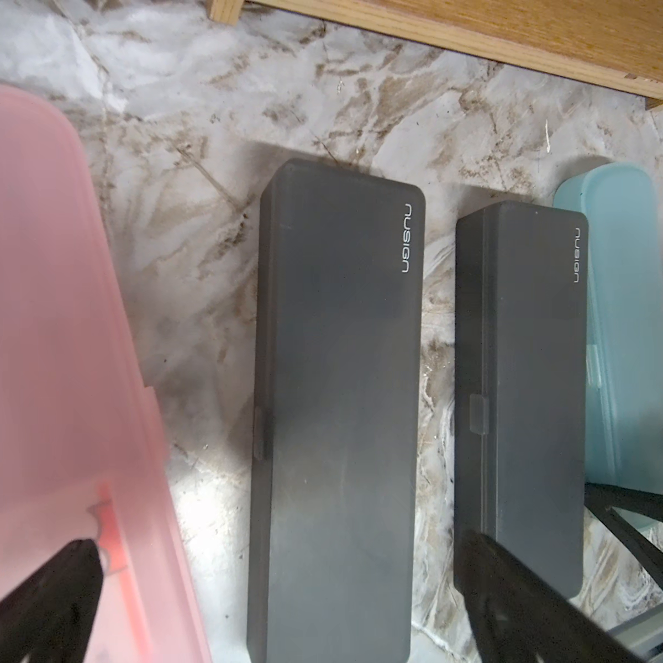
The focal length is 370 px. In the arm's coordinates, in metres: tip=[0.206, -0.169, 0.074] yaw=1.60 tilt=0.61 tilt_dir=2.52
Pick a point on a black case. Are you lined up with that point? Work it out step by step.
Black case: at (342, 222)
Where the gripper would land if lowered straight down: (219, 475)
Offset right in the picture ≈ 0.043 m
Offset up in the picture ≈ 0.095 m
Picture right, in the arm's axes = (cos(yaw), sin(yaw)) = (cos(1.60), sin(1.60)) = (-0.029, 1.000)
Picture up, in the arm's axes = (-sin(yaw), cos(yaw)) = (-1.000, -0.029)
Move = offset right · picture right + offset up · picture up = 0.043 · (-0.029, 1.000) + 0.095 · (-1.000, -0.029) = (-0.096, 0.040) m
Goal = tip + move = (0.206, -0.169) + (-0.096, 0.040) = (0.110, -0.129) m
Distance to move = √((-0.096)² + 0.040²) = 0.104 m
Lined up (within 0.02 m)? 0.104 ≥ 0.02, so no
